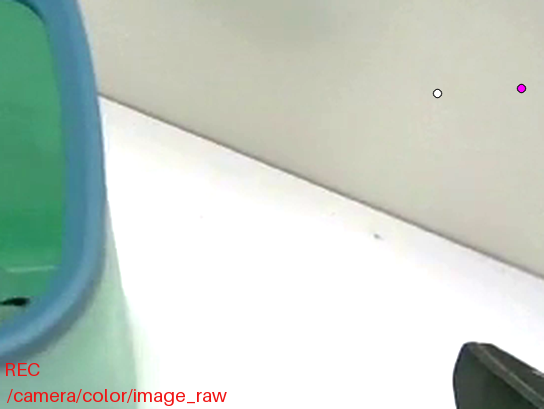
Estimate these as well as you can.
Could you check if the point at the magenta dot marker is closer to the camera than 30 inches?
Yes.
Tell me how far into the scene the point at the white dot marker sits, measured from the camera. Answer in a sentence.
It's roughly 19.6 inches from the lens.
